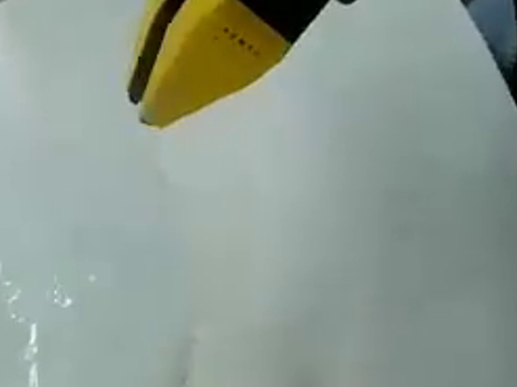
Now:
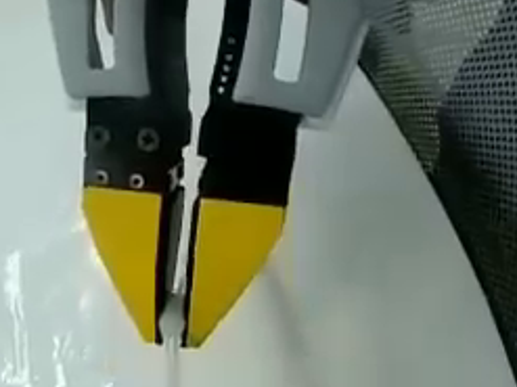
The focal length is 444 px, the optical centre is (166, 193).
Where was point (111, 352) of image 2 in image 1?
[186, 352]
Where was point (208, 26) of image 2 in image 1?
[371, 44]
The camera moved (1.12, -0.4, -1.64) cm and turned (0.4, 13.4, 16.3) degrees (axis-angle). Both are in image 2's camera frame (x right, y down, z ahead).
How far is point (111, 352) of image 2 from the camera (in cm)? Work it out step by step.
Match in image 1: (186, 352)
Lens distortion: too large to triangulate
Estimated depth: about 19.9 cm
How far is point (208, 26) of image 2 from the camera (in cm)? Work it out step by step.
Match in image 1: (371, 44)
Lens distortion: too large to triangulate
Estimated depth: about 31.1 cm
